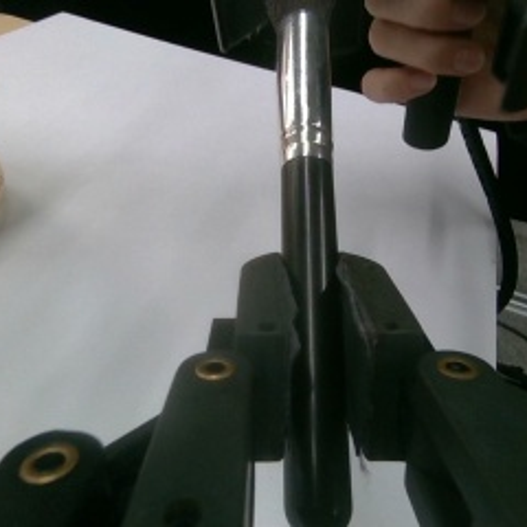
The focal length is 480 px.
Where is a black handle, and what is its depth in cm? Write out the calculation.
Position in the image: (429, 108)
Edge pixels: (406, 107), (454, 116)
Span in the image = √((454 − 406)² + (116 − 107)²) = 49 px
Real span ≈ 2.5 cm
Distance = focal length × real span / span in the image = 480 × 2.5 / 49 = 24.5 cm
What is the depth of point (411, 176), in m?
0.391
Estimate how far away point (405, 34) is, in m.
0.207
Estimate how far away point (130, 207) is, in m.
0.311
